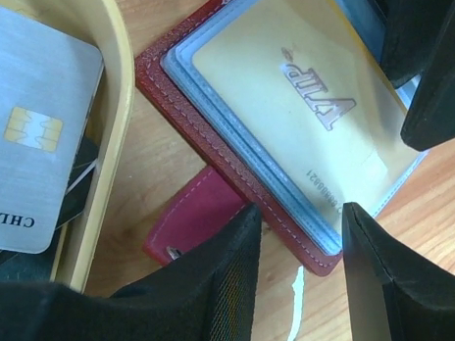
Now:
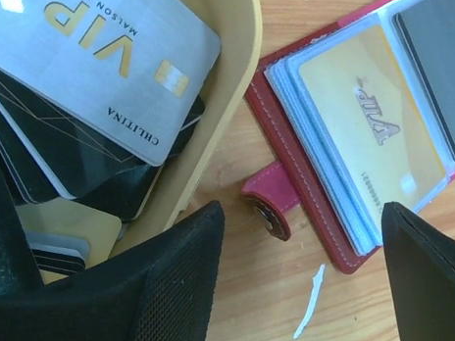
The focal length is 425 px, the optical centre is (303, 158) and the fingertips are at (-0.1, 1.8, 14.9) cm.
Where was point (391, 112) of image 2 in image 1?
[340, 82]
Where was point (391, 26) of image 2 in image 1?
out of view
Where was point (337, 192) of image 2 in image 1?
[283, 196]
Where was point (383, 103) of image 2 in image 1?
[327, 74]
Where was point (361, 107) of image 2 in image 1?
[294, 87]
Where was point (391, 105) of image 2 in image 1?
[339, 73]
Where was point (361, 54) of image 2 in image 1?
[285, 14]
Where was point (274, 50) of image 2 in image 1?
[173, 27]
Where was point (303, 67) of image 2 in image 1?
[199, 55]
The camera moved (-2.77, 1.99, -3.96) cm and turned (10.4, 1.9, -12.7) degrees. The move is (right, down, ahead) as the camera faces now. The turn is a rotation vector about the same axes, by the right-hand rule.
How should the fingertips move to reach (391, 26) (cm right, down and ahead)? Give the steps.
Same point in image 1: out of view, so can't triangulate
Depth ~ 20.9 cm
Right of the camera = (x - centre x) * depth / focal length = (391 - 303) * 20.9 / 425 = 4.3 cm
Down from the camera = (y - centre y) * depth / focal length = (26 - 158) * 20.9 / 425 = -6.5 cm
From the fingertips = (right, down, depth) - fingertips = (4.3, -6.5, 20.9) - (-0.1, 1.8, 14.9) = (4.4, -8.3, 6.0) cm
Would closing now pinch that exact spot? no
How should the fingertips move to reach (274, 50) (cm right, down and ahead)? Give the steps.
Same point in image 1: (173, 27)
Lens distortion: small
With the camera's turn undone = (173, 27) rotated by (-10.4, -1.9, 12.7) degrees = (186, 81)
Parallax in x = 186 - 274 = -88 px
Pixels from centre = 186 - 303 = -117 px
Depth = (focal length * move right - pixels from centre * move ahead) / parallax = (425 * (-2.77) - (-117) * (-3.96)) / (-88) = (-1177.25 - 463.32) / (-88) = -1640.57 / (-88) = 18.6 cm
Right of the camera = (x - centre x) * depth / focal length = (274 - 303) * 18.6 / 425 = -1.3 cm
Down from the camera = (y - centre y) * depth / focal length = (50 - 158) * 18.6 / 425 = -4.7 cm
From the fingertips = (right, down, depth) - fingertips = (-1.3, -4.7, 18.6) - (-0.1, 1.8, 14.9) = (-1.2, -6.5, 3.7) cm
Would closing now pinch that exact spot? no
